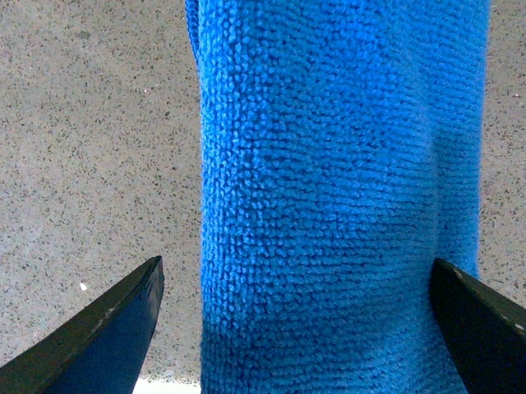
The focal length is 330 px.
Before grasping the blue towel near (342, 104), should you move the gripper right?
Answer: Yes
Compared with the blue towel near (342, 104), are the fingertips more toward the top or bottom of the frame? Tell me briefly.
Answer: The fingertips are nearer the bottom of the frame than the blue towel near (342, 104).
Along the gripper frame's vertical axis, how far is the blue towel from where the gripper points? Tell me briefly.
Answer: Roughly 5.0 centimeters up.
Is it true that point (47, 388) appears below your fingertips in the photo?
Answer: Yes.
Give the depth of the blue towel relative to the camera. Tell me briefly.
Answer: About 7.8 centimeters from the camera.
